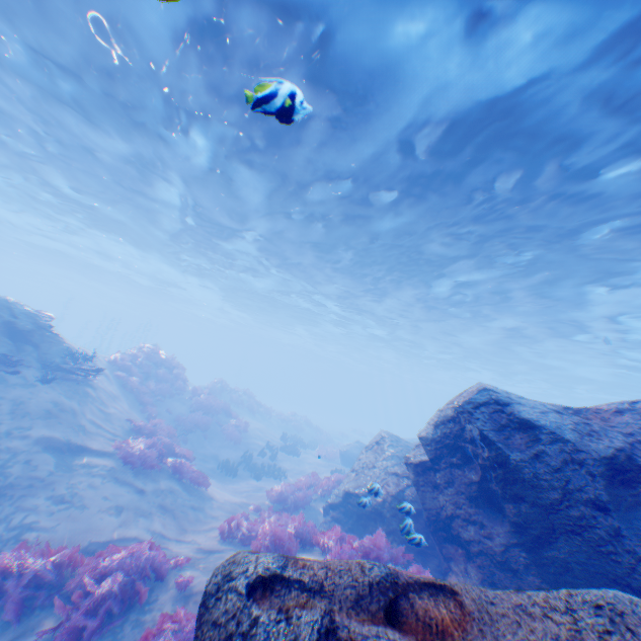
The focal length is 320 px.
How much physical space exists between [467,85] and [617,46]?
9.52ft

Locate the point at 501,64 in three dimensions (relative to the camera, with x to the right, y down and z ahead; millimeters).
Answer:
(4288, -6062, 7640)

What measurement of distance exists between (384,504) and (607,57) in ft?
39.2

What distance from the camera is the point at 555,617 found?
224cm

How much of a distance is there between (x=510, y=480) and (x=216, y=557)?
6.71 meters

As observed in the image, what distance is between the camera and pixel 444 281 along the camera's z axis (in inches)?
791

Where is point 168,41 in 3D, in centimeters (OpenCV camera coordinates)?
(-432, -795, 917)

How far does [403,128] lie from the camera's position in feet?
32.9

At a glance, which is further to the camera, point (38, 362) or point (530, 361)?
point (530, 361)

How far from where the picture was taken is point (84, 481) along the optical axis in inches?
347

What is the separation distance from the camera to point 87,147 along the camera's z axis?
15.5m

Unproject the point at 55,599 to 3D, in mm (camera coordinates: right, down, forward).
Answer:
(-4867, 5126, 5964)

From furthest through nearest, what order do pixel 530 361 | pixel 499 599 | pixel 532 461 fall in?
pixel 530 361, pixel 532 461, pixel 499 599

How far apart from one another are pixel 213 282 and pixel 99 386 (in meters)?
22.3

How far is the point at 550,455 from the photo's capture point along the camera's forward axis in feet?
16.1

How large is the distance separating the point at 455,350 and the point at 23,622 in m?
38.5

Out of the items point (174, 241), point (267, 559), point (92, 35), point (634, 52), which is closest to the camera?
point (267, 559)

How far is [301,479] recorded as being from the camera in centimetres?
1450

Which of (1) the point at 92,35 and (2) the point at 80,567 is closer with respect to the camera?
(2) the point at 80,567

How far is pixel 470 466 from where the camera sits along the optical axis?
6315 mm

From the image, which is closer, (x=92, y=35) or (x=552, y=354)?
(x=92, y=35)

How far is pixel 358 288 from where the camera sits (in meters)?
25.2

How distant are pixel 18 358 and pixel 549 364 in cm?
4030
